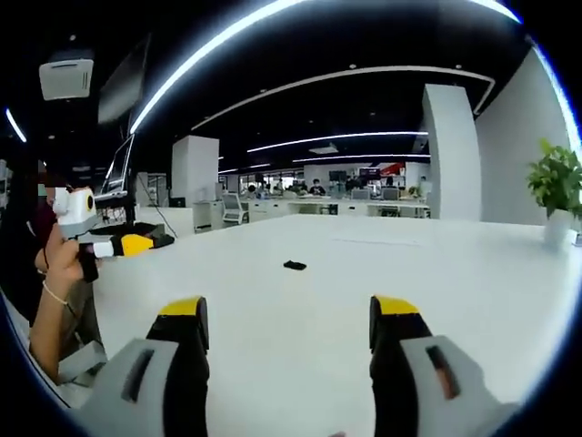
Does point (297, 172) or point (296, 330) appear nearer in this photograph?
point (296, 330)

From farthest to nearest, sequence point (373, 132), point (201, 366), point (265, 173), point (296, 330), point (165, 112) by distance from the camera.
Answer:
point (265, 173)
point (373, 132)
point (165, 112)
point (296, 330)
point (201, 366)

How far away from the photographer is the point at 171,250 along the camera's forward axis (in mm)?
449

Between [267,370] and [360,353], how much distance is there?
8.3 cm

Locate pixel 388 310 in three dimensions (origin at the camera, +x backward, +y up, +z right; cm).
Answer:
(-8.3, -4.9, 5.2)

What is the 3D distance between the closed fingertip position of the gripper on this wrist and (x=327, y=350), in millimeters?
71

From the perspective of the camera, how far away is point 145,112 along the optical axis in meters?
2.445

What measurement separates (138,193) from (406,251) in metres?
6.068

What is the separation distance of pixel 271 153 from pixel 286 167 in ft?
1.969

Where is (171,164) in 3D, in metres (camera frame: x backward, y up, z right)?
(-4.653, 1.563, -3.470)

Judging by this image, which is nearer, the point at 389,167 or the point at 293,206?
the point at 293,206

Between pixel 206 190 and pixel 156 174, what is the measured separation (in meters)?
1.878

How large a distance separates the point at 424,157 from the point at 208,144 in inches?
235.72

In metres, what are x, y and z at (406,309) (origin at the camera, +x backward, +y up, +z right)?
(-0.080, -0.049, 0.062)

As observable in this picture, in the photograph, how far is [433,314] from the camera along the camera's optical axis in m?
0.158

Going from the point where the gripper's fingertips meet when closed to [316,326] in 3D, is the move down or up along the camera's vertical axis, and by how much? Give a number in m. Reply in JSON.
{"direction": "down", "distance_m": 0.061}

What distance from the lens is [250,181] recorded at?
5.488 metres

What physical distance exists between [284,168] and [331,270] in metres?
5.142

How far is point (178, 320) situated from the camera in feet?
0.236

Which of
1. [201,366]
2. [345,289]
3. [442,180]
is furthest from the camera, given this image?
[442,180]

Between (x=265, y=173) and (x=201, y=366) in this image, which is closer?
(x=201, y=366)

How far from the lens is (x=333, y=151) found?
4.958 meters

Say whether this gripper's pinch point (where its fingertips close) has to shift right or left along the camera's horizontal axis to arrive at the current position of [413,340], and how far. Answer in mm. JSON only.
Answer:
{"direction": "right", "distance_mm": 40}

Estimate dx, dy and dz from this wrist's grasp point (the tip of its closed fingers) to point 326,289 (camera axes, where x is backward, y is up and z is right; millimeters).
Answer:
(-133, -49, 40)

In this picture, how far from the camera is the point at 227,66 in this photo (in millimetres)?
2106

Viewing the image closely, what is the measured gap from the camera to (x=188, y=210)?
1.982 metres

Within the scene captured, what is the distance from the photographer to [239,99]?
3.067 m
